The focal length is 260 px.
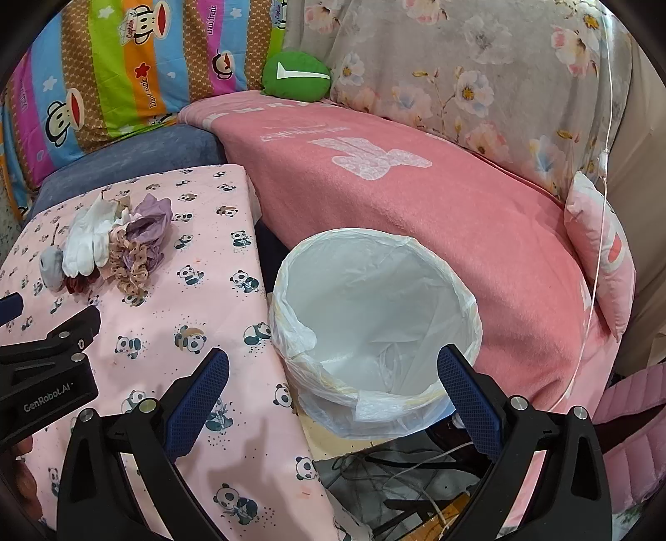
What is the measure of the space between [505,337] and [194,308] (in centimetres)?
40.0

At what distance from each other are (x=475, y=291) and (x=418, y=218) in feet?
0.453

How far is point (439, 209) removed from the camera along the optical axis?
402 mm

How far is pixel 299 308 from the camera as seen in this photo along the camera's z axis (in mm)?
384

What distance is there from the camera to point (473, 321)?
0.889 feet

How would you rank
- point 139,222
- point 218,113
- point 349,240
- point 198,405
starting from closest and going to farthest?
1. point 198,405
2. point 139,222
3. point 349,240
4. point 218,113

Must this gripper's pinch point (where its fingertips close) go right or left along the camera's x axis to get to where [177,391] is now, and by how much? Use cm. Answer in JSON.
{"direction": "left", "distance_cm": 5.7}

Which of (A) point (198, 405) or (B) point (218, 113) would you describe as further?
(B) point (218, 113)

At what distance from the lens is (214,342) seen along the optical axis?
0.223 m

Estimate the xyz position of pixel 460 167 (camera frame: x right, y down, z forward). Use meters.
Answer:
(0.343, -0.310, 0.597)

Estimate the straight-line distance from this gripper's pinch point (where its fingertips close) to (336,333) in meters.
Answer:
0.340

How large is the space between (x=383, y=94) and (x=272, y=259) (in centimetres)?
86.1

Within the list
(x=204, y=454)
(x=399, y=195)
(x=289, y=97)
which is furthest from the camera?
(x=289, y=97)

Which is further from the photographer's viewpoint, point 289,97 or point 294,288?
point 289,97

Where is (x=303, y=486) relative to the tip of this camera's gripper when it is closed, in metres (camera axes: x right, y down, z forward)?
(-0.025, 0.121, 0.021)

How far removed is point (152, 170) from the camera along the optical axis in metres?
0.582

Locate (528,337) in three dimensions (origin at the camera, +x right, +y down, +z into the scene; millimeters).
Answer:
(268, 79, 278)

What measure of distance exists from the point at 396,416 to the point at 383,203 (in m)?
0.309

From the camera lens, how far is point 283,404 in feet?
0.645

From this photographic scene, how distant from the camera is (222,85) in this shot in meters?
0.846

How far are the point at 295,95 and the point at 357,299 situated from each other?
3.611 ft

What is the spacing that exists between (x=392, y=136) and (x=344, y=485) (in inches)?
45.00

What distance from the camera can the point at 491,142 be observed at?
27.52 inches

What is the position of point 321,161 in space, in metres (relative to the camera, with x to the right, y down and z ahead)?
(-0.025, -0.225, 0.453)

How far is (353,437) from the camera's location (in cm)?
22.1

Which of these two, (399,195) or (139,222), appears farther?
(399,195)

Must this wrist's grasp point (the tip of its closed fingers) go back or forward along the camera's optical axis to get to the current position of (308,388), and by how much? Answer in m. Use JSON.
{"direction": "forward", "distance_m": 0.081}
